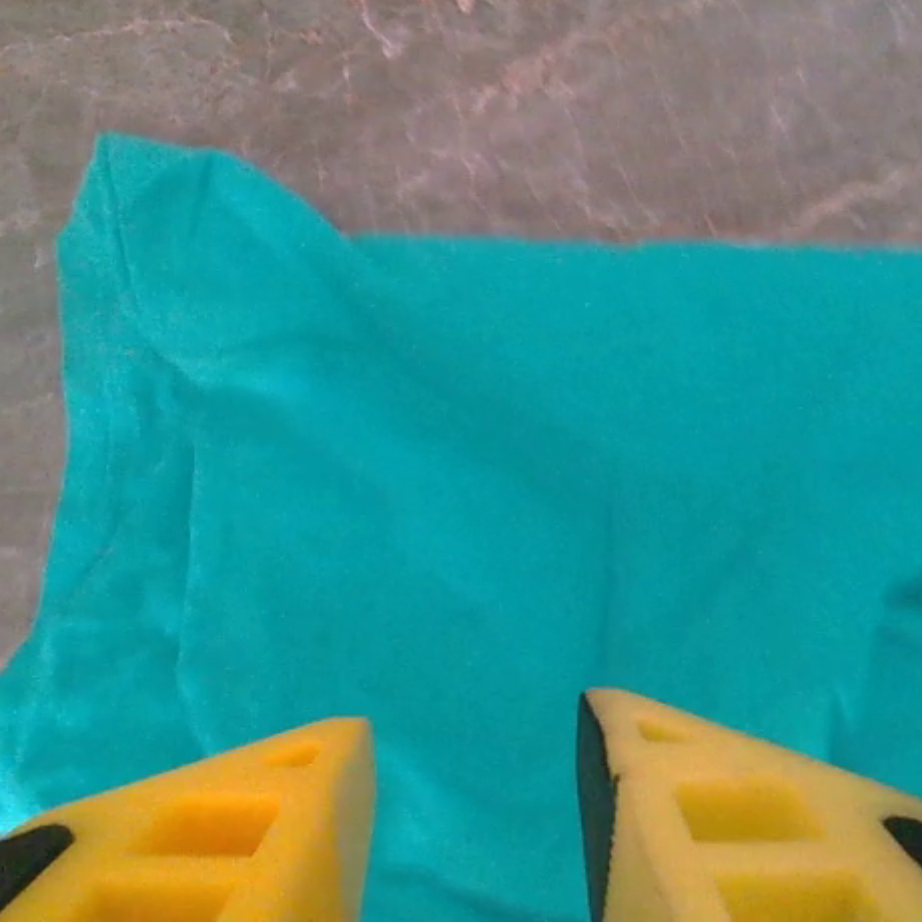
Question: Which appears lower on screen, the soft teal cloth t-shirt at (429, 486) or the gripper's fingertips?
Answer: the gripper's fingertips

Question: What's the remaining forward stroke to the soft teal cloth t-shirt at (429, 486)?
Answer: approx. 4.4 in

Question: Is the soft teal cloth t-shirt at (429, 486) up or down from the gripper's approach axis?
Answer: down

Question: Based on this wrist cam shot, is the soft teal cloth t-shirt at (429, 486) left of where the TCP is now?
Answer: yes

